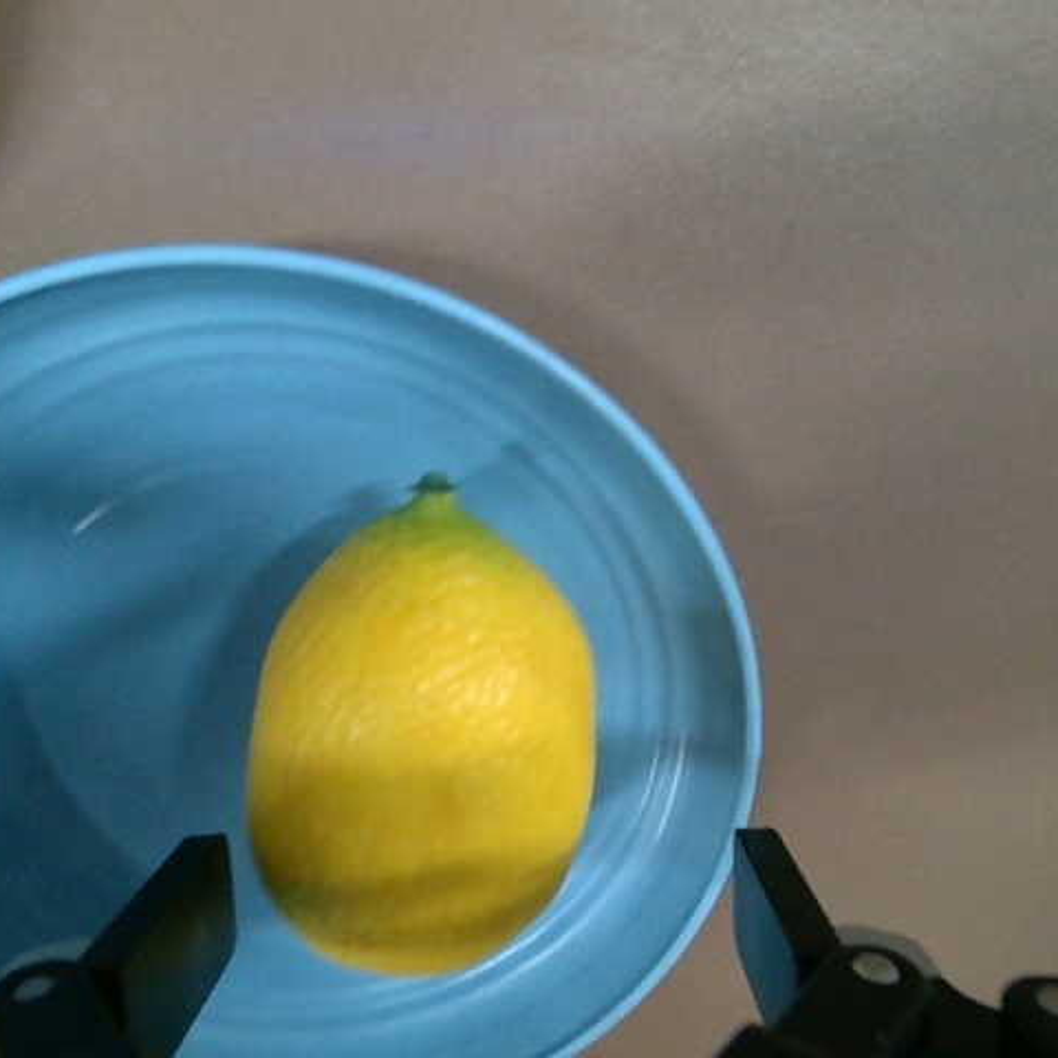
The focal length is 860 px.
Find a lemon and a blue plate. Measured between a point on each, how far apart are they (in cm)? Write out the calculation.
Lemon: pixel (419, 770), depth ~ 13.0 cm
Blue plate: pixel (98, 468), depth ~ 16.2 cm
Difference across the image ~ 8.2 cm
Depth difference = 16.2 - 13.0 = 3.2 cm
Total distance = sqrt(difference across the image**2 + depth difference**2) = sqrt(8.2**2 + 3.2**2) = 8.8 cm
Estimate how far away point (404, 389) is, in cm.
15.9
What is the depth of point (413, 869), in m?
0.13
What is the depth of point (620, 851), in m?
0.19
